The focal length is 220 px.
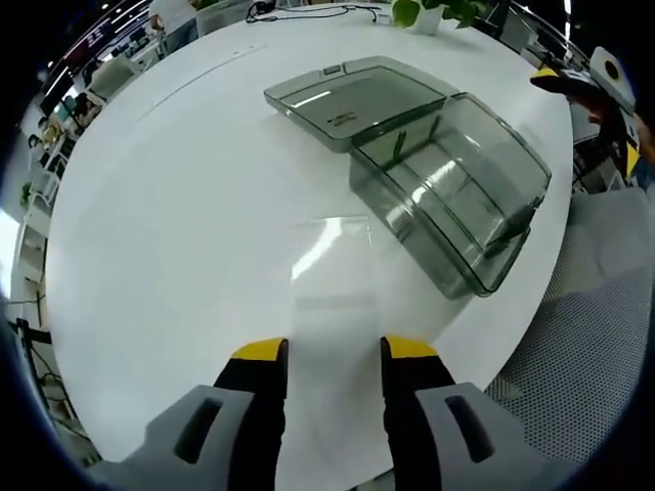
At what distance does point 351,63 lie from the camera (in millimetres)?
181

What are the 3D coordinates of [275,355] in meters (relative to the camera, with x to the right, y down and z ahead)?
(-0.026, 0.051, 0.086)

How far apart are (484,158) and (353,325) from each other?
0.675ft

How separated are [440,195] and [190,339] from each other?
22.0 cm

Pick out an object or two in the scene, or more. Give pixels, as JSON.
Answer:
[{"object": "grey mesh chair", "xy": [583, 349]}, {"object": "open smoky clear plastic box", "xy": [450, 195]}]

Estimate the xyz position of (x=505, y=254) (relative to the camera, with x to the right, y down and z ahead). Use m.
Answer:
(0.109, 0.006, 0.104)

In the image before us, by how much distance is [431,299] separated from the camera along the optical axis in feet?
0.427

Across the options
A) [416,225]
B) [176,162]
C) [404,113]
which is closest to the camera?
[416,225]

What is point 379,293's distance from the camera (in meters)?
0.132

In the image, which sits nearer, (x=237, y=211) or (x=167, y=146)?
(x=237, y=211)

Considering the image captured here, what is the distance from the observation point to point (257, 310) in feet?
0.425

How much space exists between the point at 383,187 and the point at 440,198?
7.1 centimetres

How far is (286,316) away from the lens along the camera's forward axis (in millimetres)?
128

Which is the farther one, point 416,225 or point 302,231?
point 302,231

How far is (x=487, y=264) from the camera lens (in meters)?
0.129

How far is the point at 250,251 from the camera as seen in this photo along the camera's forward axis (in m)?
0.142

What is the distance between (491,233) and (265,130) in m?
0.224

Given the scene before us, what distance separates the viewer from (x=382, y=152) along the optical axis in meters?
0.146
